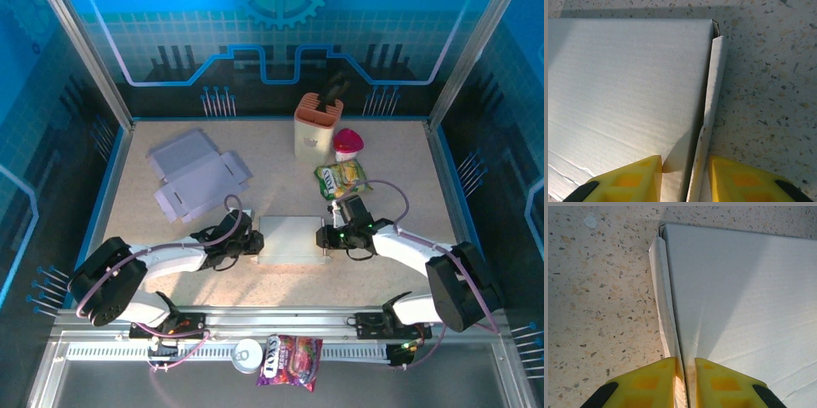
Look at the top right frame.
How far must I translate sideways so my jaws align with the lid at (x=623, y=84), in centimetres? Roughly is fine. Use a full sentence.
Relative to the jaws, the side-to-side position of the lid at (x=623, y=84) is 4 cm left.
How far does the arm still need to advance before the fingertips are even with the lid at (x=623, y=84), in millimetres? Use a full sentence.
The forward distance from the fingertips along the gripper's pointing direction to the lid at (x=623, y=84) is 41 mm.
